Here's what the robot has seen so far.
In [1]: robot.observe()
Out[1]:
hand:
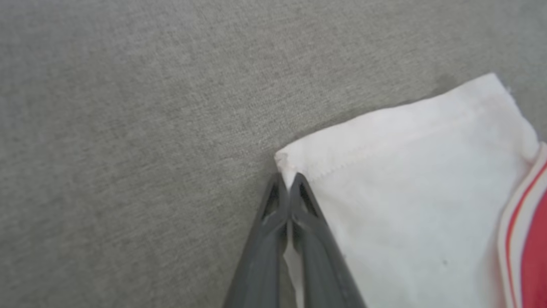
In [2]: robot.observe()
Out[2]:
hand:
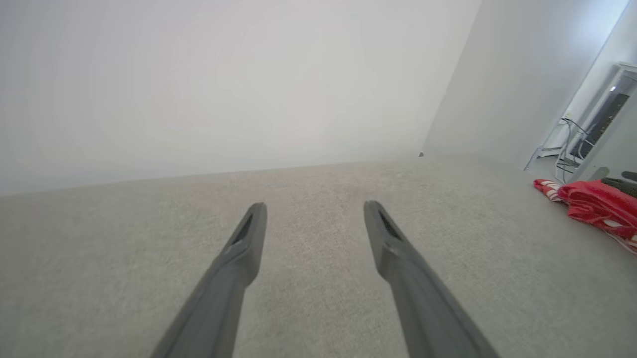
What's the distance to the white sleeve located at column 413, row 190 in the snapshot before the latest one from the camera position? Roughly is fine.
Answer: About 5 inches from the camera.
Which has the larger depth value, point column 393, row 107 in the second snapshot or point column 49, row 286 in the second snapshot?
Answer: Point column 393, row 107 in the second snapshot, I'd say.
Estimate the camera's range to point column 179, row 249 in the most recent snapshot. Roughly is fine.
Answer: I'd estimate 9 inches.
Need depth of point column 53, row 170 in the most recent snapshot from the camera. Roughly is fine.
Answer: 14 inches or so.
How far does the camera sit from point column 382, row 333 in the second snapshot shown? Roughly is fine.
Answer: About 7 inches.
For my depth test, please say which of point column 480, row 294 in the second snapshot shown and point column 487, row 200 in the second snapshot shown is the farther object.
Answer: Point column 487, row 200 in the second snapshot shown.
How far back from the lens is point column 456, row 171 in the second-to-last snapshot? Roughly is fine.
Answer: The depth is 5 inches.
